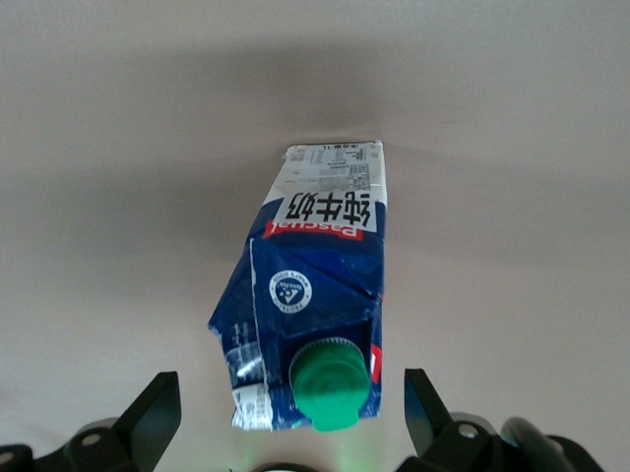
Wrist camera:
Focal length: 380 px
- Does the milk at (x=315, y=315) measure less than 9.1 cm from side to side? Reply YES or NO.
= YES
- i need the depth for the milk at (x=315, y=315)
In centimeters, please.
= 14.5
